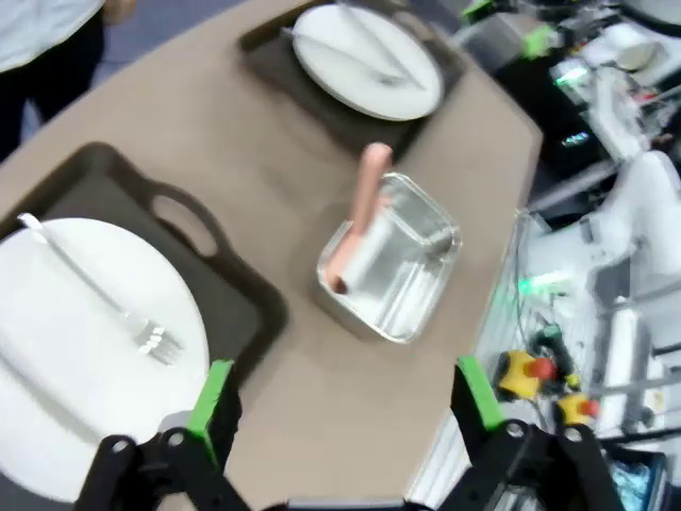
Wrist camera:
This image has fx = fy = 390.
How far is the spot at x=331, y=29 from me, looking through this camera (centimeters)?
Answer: Approx. 55.4 cm.
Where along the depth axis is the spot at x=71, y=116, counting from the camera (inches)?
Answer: Approx. 13.7 in.
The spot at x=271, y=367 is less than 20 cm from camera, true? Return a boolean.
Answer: False
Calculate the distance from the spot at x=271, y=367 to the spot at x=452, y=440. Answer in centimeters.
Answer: Approx. 40.8 cm.
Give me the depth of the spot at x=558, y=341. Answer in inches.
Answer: Approx. 28.7 in.
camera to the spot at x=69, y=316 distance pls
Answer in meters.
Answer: Approx. 0.284 m.
